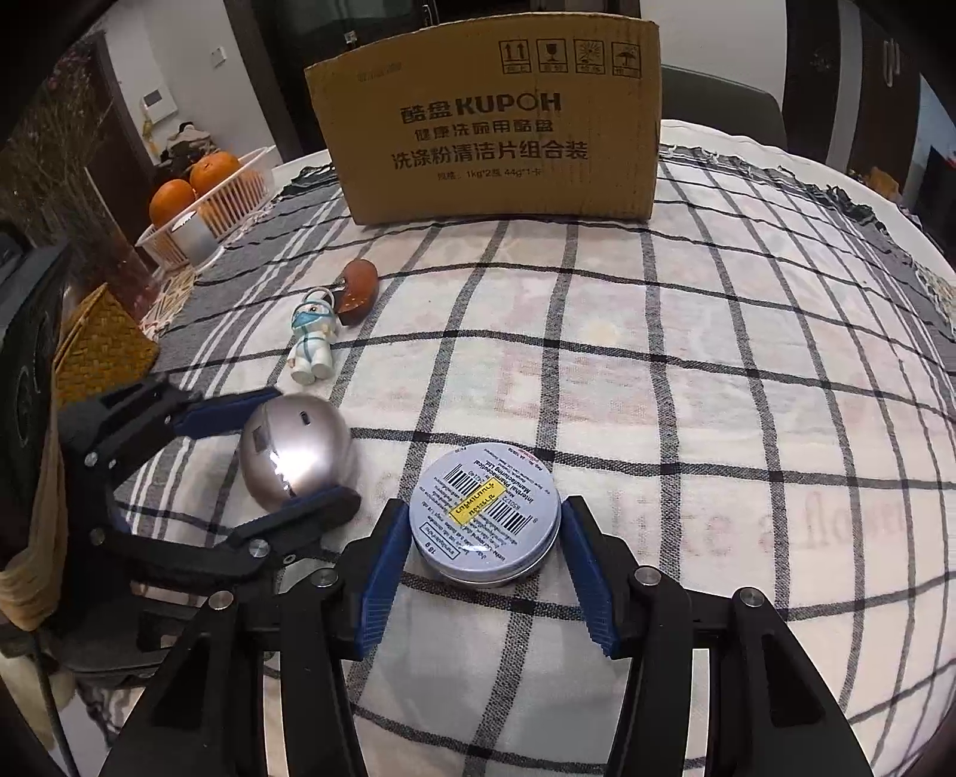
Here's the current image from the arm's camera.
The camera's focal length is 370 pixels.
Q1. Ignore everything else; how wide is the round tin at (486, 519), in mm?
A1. 48 mm

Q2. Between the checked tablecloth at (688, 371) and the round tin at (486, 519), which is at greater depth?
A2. the checked tablecloth

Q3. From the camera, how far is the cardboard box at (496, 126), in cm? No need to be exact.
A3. 18 cm

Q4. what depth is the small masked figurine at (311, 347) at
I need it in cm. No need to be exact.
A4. 18 cm

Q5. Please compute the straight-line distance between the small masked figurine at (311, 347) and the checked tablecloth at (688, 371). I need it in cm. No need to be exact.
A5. 19 cm

